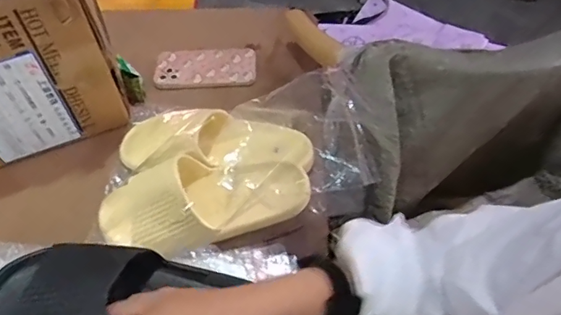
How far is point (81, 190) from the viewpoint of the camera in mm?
650

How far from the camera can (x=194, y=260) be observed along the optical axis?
1.741 feet

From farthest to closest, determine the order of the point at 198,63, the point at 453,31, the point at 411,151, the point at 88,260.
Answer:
1. the point at 453,31
2. the point at 198,63
3. the point at 411,151
4. the point at 88,260

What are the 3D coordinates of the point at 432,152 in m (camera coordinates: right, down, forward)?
(0.216, -0.007, 0.680)

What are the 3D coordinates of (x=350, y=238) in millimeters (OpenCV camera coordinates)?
(63, 74, 435)

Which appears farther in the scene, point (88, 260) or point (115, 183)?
point (115, 183)

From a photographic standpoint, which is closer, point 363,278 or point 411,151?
point 363,278

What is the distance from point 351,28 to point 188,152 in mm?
468

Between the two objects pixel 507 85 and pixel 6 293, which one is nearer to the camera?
pixel 6 293

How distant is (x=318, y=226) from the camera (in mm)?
605

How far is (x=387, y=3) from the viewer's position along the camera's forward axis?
39.39 inches

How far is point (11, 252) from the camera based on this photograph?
1.873 ft

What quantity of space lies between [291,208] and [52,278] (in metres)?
0.273

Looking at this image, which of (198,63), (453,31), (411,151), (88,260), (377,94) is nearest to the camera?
(88,260)

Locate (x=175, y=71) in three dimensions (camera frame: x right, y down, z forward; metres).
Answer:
(-0.164, -0.134, 0.749)

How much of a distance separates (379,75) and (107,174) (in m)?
0.392

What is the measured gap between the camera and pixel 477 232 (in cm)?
37.4

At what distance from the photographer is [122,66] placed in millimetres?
697

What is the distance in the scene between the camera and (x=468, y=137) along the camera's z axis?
0.661 m

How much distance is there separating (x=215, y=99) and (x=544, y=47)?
0.485 metres

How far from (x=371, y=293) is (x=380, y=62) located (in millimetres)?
351

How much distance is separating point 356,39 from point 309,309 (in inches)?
24.68

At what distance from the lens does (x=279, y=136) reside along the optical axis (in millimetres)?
658
